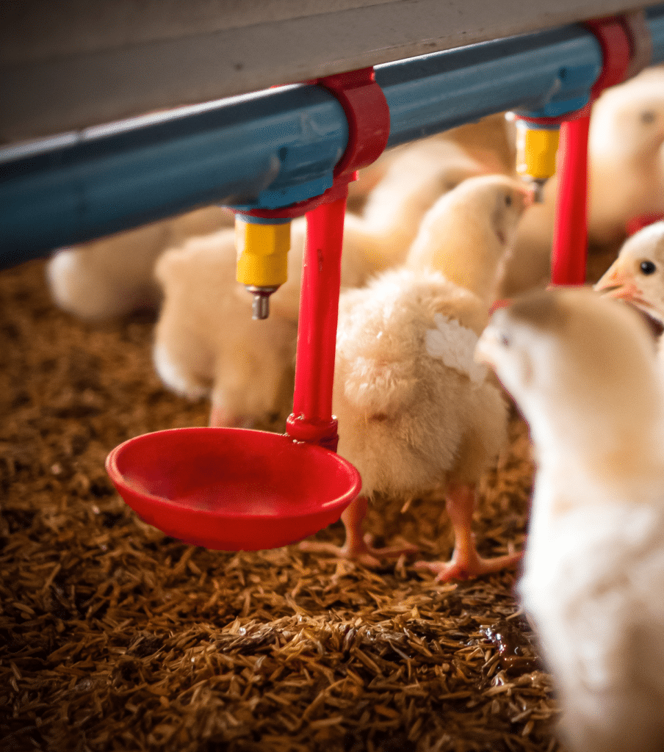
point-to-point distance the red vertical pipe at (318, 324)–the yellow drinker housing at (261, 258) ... 35mm
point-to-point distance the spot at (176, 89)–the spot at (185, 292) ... 213mm
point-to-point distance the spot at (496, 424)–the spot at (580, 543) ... 120mm
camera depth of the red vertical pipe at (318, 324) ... 372mm
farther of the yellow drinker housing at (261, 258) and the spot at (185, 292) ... the spot at (185, 292)
